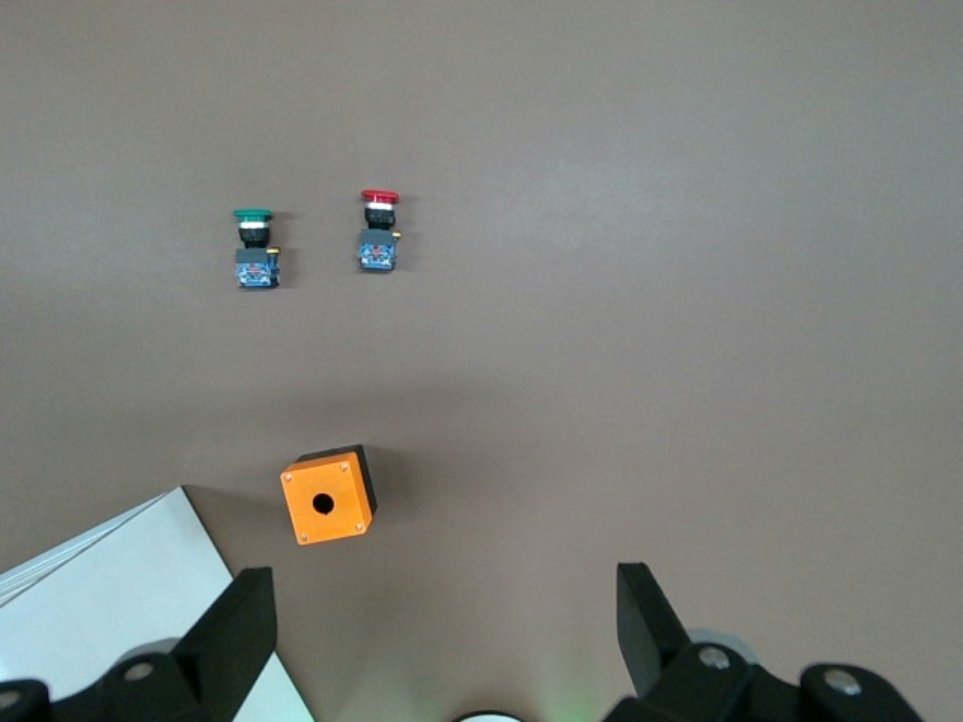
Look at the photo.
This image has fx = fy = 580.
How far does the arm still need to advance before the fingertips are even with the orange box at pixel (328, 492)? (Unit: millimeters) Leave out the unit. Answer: 404
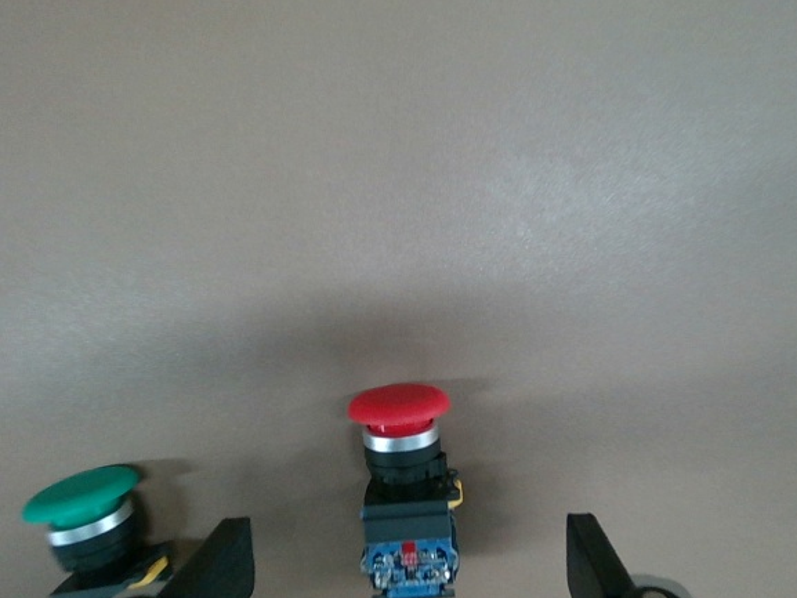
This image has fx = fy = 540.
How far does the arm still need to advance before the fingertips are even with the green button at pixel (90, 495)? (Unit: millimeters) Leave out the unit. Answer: 39
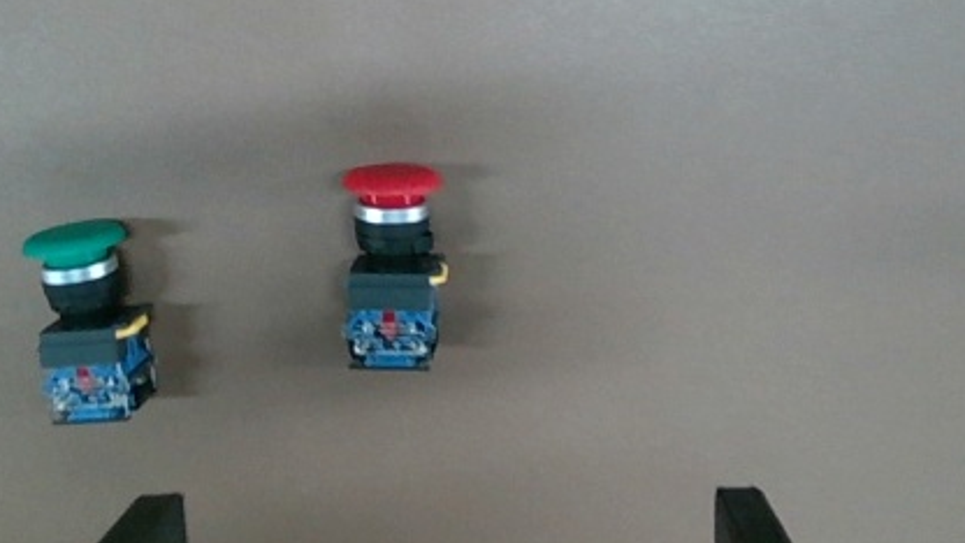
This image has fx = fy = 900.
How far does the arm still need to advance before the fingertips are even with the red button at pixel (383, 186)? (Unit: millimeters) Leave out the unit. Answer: 182
